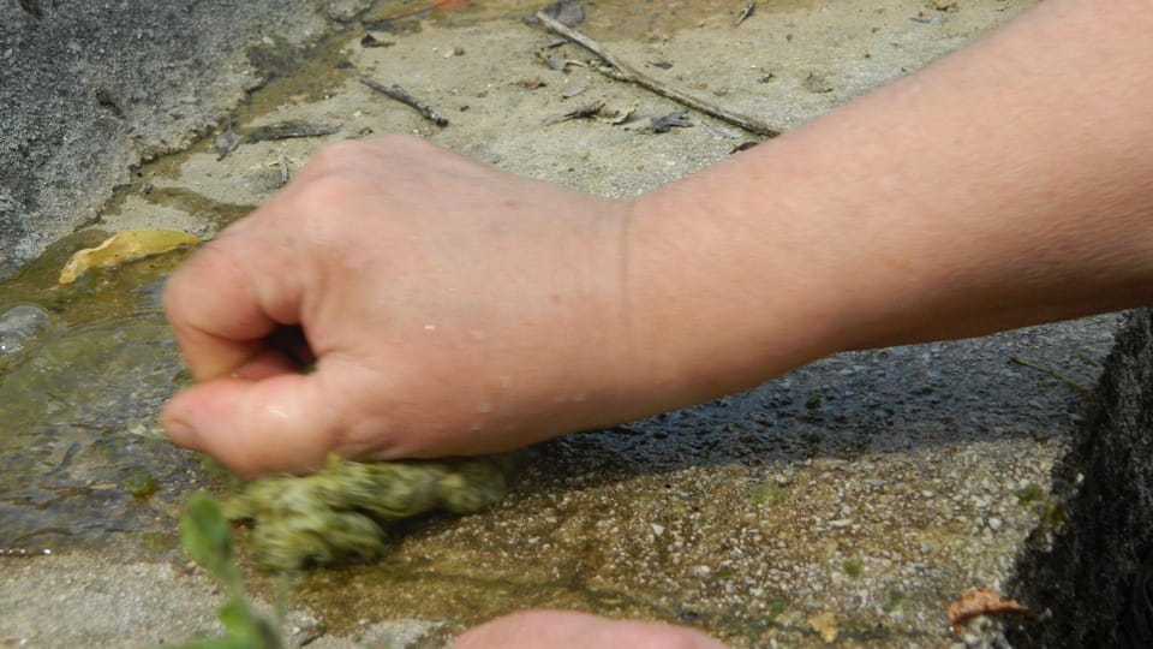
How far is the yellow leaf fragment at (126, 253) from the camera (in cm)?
76.6
